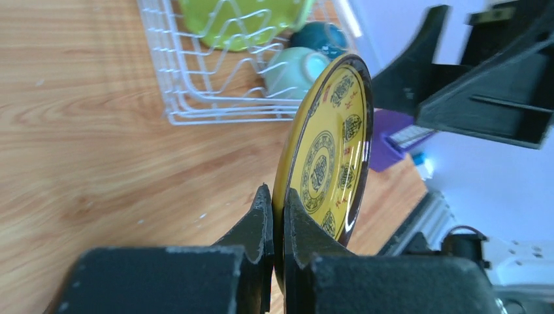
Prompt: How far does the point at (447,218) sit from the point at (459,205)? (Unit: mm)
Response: The real-world distance between the point at (459,205) and the point at (447,218) is approximately 50 millimeters.

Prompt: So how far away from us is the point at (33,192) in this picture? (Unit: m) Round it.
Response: From the viewpoint of this photo, the point at (33,192) is 0.25 meters away.

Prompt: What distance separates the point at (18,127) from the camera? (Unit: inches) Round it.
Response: From the viewpoint of this photo, the point at (18,127) is 10 inches away.

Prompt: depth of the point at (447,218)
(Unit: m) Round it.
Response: The camera sees the point at (447,218) at a depth of 0.76 meters.

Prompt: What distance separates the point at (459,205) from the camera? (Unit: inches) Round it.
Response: In this image, the depth of the point at (459,205) is roughly 30 inches.

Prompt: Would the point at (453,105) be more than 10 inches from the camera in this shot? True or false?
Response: false

